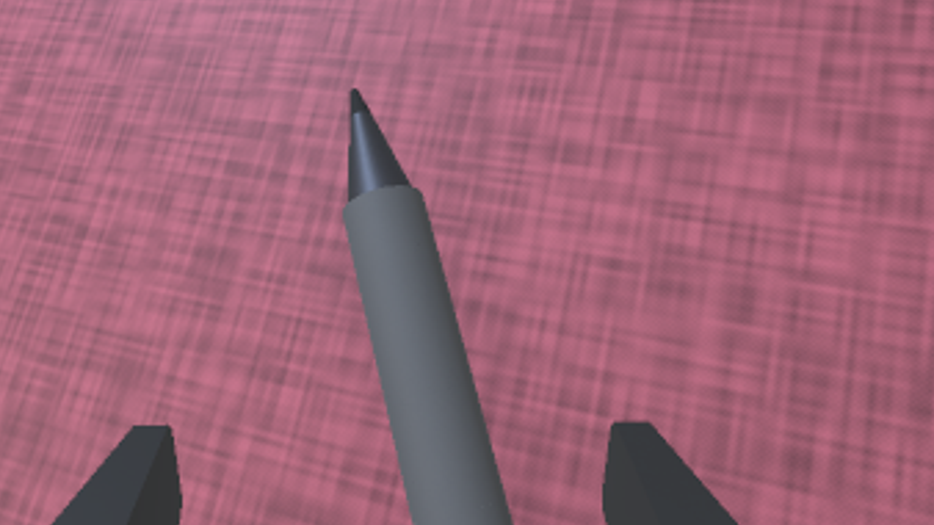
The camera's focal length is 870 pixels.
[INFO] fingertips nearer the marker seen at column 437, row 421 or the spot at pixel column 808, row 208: the marker seen at column 437, row 421
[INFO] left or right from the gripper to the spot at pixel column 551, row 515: right
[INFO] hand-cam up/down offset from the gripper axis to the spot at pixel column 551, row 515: down: 2.5 cm
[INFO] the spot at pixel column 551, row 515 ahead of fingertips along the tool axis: 1.4 cm
